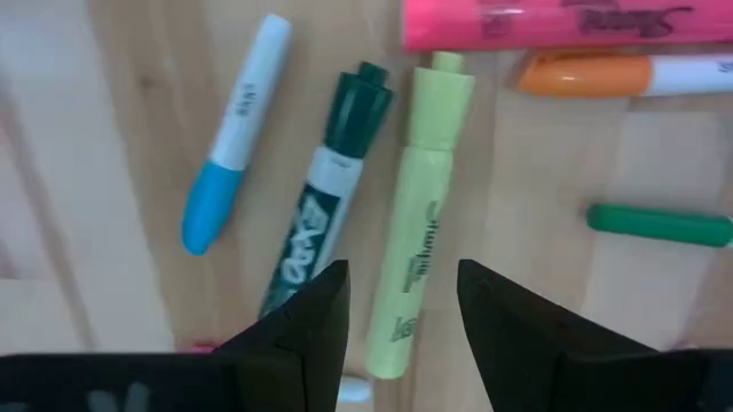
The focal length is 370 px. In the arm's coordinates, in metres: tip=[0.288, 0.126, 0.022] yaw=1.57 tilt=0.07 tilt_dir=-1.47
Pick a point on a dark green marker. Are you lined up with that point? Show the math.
Dark green marker: at (326, 218)
Where the gripper would land: (402, 242)
Offset right in the picture ~ -0.025 m
Offset up in the picture ~ 0.008 m
Picture right, in the arm's axes = (cos(yaw), sin(yaw)) = (cos(1.57), sin(1.57)) = (0.001, 1.000)
Picture up, in the arm's axes = (-sin(yaw), cos(yaw)) = (-1.000, 0.001)
Move = offset right * picture right + offset up * picture up = -0.025 * (0.001, 1.000) + 0.008 * (-1.000, 0.001) = (-0.008, -0.025) m
New position = tip + move = (0.288, 0.126) + (-0.008, -0.025) = (0.280, 0.101) m
Length of the move = sqrt((-0.008)**2 + (-0.025)**2) = 0.026 m
Lined up (within 0.02 m)? 0.026 >= 0.02, so no
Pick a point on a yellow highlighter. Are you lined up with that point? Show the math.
Yellow highlighter: at (418, 218)
Where the gripper would land: (402, 242)
Offset right in the picture ~ 0.005 m
Offset up in the picture ~ 0.009 m
Picture right, in the arm's axes = (cos(yaw), sin(yaw)) = (cos(1.57), sin(1.57)) = (0.001, 1.000)
Picture up, in the arm's axes = (-sin(yaw), cos(yaw)) = (-1.000, 0.001)
Move = offset right * picture right + offset up * picture up = 0.005 * (0.001, 1.000) + 0.009 * (-1.000, 0.001) = (-0.009, 0.005) m
New position = tip + move = (0.288, 0.126) + (-0.009, 0.005) = (0.279, 0.131) m
Length of the move = sqrt((-0.009)**2 + 0.005**2) = 0.010 m
Lined up (within 0.02 m)? 0.010 < 0.02, so yes
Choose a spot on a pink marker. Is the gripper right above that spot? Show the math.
Pink marker: at (562, 23)
Where the gripper would land: (402, 242)
Offset right in the picture ~ 0.042 m
Offset up in the picture ~ 0.068 m
Picture right, in the arm's axes = (cos(yaw), sin(yaw)) = (cos(1.57), sin(1.57)) = (0.001, 1.000)
Picture up, in the arm's axes = (-sin(yaw), cos(yaw)) = (-1.000, 0.001)
Move = offset right * picture right + offset up * picture up = 0.042 * (0.001, 1.000) + 0.068 * (-1.000, 0.001) = (-0.068, 0.042) m
New position = tip + move = (0.288, 0.126) + (-0.068, 0.042) = (0.220, 0.168) m
Length of the move = sqrt((-0.068)**2 + 0.042**2) = 0.080 m
Lined up (within 0.02 m)? 0.080 >= 0.02, so no
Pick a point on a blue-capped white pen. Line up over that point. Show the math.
Blue-capped white pen: at (235, 149)
Where the gripper would land: (402, 242)
Offset right in the picture ~ -0.057 m
Offset up in the picture ~ 0.030 m
Picture right, in the arm's axes = (cos(yaw), sin(yaw)) = (cos(1.57), sin(1.57)) = (0.001, 1.000)
Picture up, in the arm's axes = (-sin(yaw), cos(yaw)) = (-1.000, 0.001)
Move = offset right * picture right + offset up * picture up = -0.057 * (0.001, 1.000) + 0.030 * (-1.000, 0.001) = (-0.030, -0.057) m
New position = tip + move = (0.288, 0.126) + (-0.030, -0.057) = (0.258, 0.069) m
Length of the move = sqrt((-0.030)**2 + (-0.057)**2) = 0.064 m
Already lined up (within 0.02 m)? 0.064 >= 0.02, so no
